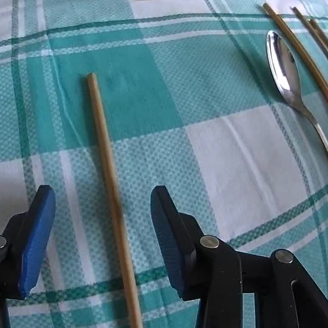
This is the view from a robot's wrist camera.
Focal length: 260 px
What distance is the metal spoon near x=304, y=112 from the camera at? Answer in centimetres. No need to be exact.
about 19 centimetres
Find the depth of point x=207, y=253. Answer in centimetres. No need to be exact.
about 8 centimetres
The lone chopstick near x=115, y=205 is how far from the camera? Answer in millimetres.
about 136 millimetres
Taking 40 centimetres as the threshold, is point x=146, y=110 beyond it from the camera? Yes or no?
no
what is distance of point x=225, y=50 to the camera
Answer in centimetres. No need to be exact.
about 19 centimetres
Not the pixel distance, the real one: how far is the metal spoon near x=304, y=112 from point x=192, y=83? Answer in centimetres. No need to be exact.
about 10 centimetres
